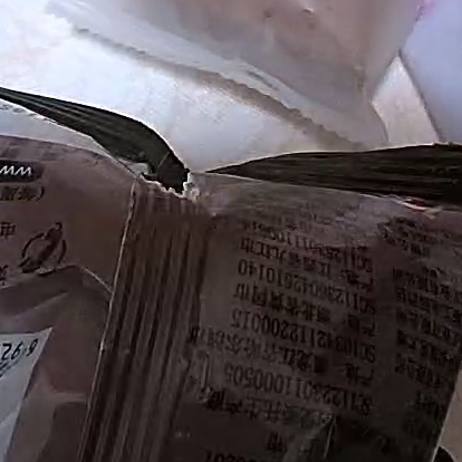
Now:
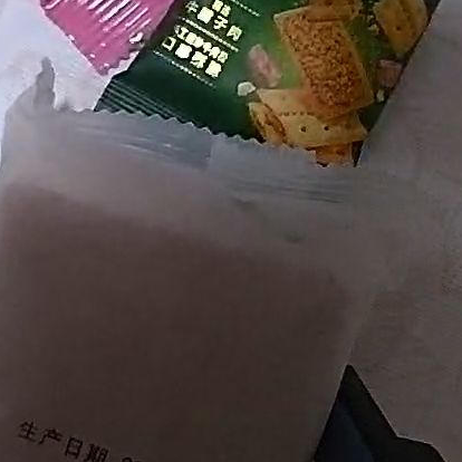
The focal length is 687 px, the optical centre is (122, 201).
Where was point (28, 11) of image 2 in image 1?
out of view
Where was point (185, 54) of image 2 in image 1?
out of view
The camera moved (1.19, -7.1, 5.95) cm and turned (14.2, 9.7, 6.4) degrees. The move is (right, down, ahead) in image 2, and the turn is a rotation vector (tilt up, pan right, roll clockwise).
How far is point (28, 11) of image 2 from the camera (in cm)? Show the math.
Same point in image 1: out of view, so can't triangulate
Estimated depth ≈ 14.3 cm
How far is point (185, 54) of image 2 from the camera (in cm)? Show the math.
Same point in image 1: out of view, so can't triangulate
Estimated depth ≈ 12.4 cm
